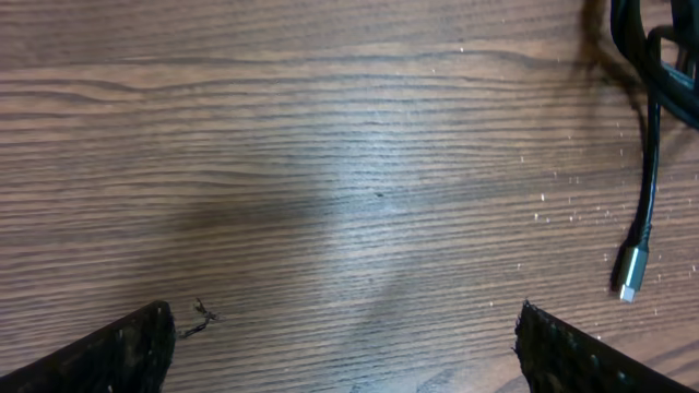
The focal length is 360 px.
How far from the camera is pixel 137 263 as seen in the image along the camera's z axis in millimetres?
159

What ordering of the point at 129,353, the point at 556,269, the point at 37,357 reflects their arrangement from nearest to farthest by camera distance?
the point at 129,353, the point at 37,357, the point at 556,269

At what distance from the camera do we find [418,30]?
18.0 cm

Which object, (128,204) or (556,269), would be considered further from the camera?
(556,269)

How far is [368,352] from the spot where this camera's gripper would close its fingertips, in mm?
86

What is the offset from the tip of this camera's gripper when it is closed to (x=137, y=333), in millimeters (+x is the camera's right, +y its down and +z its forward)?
(-47, -3, -17)

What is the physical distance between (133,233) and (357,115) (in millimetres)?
117

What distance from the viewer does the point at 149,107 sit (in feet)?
0.533

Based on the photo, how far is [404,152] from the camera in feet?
0.579

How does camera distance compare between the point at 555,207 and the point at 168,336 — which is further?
the point at 555,207

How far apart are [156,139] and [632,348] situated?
0.870ft

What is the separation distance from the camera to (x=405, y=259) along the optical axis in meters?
0.175

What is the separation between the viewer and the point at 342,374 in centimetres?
16.9

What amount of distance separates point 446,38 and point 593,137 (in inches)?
3.78

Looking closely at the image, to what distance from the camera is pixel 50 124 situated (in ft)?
0.515

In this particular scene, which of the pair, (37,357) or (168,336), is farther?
(37,357)

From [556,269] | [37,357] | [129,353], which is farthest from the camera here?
[556,269]

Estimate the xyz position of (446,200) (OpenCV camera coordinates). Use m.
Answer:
(0.048, 0.002, 0.178)

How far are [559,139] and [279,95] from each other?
0.484ft

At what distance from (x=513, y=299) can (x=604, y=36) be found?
0.500 feet

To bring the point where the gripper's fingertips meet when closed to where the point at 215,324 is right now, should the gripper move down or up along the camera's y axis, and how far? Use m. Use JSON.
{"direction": "down", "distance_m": 0.025}

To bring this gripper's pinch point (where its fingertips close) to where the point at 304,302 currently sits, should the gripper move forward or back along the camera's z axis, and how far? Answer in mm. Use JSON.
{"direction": "forward", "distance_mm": 72}

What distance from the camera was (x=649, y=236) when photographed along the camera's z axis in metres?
0.191

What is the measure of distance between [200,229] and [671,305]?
25.0cm

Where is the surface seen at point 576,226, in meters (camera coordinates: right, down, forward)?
(0.120, 0.016, 0.187)

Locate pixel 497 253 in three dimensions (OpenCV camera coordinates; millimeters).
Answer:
(75, 29, 181)

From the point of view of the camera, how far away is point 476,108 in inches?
7.17
